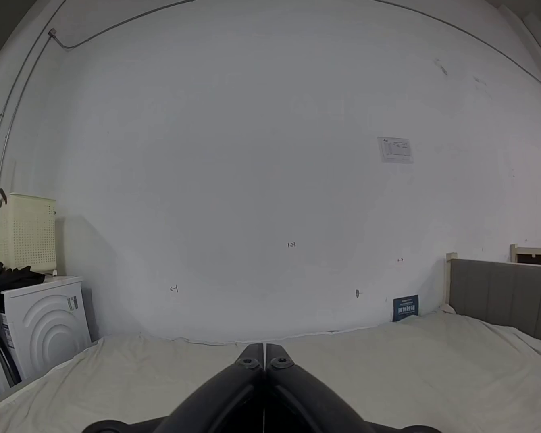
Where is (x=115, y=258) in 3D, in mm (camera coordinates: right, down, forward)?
(-911, 223, 1131)

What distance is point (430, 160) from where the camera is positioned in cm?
119.1

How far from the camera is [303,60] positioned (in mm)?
1264

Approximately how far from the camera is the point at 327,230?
44.98 inches

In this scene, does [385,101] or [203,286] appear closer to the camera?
[203,286]

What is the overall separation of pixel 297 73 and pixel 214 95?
20.34 inches

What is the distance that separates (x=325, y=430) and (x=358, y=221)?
1.191m

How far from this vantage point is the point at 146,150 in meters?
1.203

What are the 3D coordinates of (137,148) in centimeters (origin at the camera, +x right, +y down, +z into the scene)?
(-79.3, -43.2, 120.6)

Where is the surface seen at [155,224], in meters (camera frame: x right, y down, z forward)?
(-0.628, 0.033, 1.152)

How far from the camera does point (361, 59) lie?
127.3 cm

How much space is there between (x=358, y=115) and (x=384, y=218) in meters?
0.613

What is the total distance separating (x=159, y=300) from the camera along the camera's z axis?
109.8 centimetres

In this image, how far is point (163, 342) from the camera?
0.917 meters

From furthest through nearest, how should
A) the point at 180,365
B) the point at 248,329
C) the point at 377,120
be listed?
the point at 377,120 → the point at 248,329 → the point at 180,365

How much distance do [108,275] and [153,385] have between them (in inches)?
32.93

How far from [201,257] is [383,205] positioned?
100.6 centimetres

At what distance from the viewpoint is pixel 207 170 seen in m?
1.183

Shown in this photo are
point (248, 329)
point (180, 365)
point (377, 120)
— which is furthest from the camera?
point (377, 120)

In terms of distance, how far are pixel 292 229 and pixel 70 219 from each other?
145.2 centimetres

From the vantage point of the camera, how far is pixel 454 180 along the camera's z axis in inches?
46.26

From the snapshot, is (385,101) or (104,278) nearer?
(104,278)

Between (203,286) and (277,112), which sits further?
(277,112)
